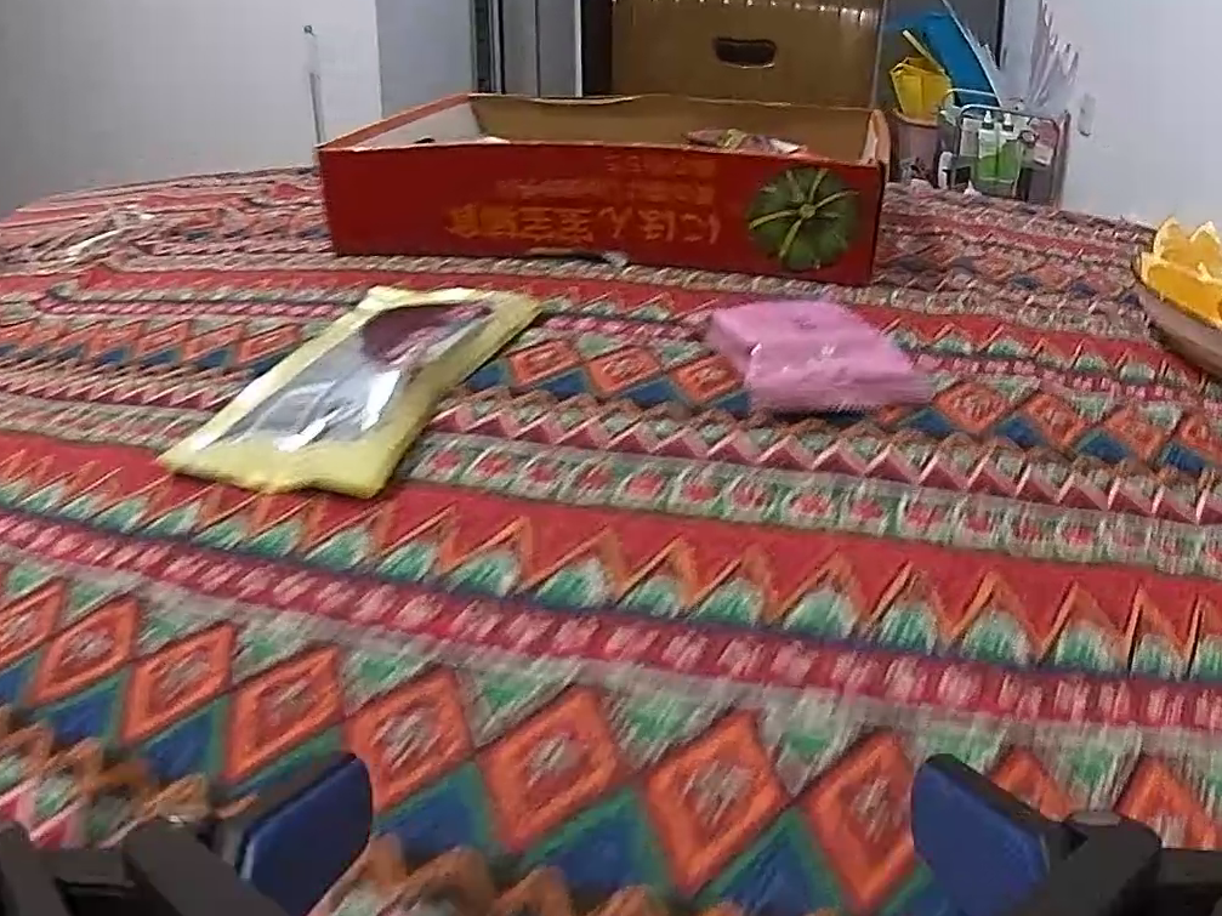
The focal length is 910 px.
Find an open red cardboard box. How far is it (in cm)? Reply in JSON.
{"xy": [606, 212], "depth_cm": 45.4}
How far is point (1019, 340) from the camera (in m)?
0.39
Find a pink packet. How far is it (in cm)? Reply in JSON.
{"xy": [813, 353], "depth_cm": 33.4}
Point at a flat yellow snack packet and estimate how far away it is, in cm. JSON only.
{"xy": [359, 394], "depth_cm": 31.0}
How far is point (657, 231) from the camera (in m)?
0.45
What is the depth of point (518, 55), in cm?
369.3
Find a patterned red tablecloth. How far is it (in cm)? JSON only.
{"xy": [762, 601], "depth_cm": 24.3}
